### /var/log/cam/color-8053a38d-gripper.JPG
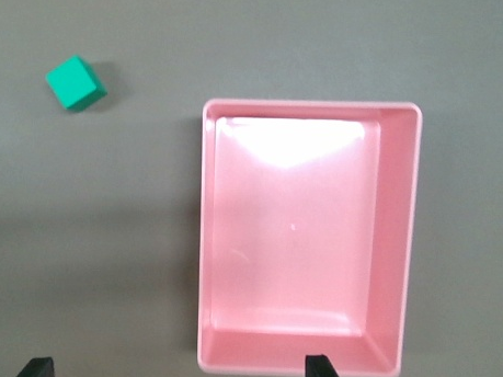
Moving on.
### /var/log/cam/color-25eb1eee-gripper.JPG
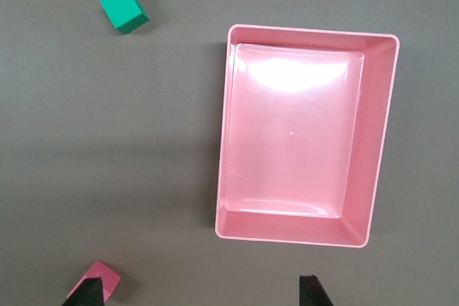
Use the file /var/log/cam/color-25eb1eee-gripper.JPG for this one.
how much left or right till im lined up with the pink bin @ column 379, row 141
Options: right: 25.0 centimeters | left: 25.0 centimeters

right: 25.0 centimeters

